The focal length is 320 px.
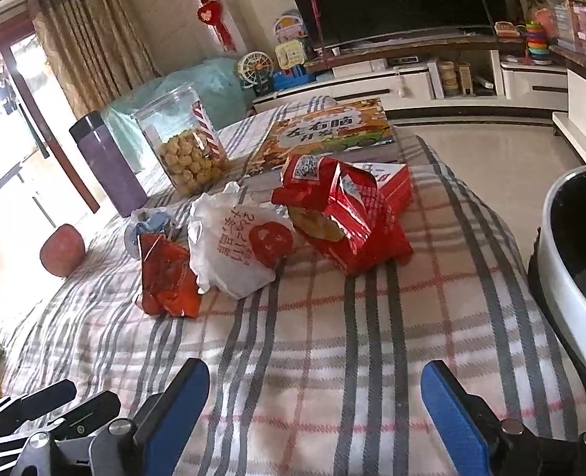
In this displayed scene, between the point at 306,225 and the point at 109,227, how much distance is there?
44.3cm

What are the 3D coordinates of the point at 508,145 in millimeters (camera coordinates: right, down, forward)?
(930, -439, 1118)

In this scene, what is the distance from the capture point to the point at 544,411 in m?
0.08

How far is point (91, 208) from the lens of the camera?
209.8 centimetres

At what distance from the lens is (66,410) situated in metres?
0.18

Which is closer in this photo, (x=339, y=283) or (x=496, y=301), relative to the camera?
(x=496, y=301)

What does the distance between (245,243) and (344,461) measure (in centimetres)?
13.5

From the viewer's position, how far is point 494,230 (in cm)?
16.4

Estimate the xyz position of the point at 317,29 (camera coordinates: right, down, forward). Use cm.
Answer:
(11.7, -121.8, 154.0)

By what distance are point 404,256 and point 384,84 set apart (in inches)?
63.14

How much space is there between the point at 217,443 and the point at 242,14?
7.899 feet

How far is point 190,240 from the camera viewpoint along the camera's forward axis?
18.6cm

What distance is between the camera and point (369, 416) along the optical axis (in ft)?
0.38

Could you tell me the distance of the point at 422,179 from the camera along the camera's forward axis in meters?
0.23

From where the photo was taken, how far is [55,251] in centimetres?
41.4

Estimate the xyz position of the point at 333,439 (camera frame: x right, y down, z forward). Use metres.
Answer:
(0.017, 0.085, 0.114)

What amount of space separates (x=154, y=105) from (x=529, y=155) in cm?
133.0

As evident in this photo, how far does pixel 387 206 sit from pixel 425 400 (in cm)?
10.4

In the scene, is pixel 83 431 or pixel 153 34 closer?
pixel 83 431

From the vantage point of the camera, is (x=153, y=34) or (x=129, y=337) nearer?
(x=129, y=337)

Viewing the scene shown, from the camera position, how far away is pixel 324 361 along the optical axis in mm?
148

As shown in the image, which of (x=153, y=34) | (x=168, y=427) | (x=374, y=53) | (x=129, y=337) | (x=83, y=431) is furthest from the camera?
(x=153, y=34)

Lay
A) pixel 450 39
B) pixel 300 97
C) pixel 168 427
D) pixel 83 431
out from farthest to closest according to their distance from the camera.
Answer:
pixel 300 97
pixel 450 39
pixel 83 431
pixel 168 427
